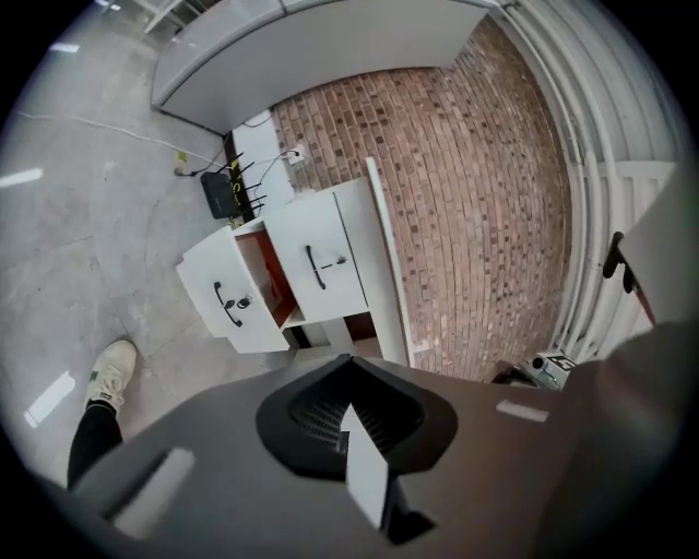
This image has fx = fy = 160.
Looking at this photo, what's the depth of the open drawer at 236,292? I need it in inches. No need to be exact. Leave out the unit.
12
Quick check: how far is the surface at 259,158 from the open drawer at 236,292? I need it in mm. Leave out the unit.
930
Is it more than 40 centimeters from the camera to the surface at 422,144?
yes
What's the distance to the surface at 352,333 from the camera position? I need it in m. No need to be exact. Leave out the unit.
1.01
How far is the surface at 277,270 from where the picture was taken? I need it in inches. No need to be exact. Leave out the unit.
22
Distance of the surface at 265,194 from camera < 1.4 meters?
yes
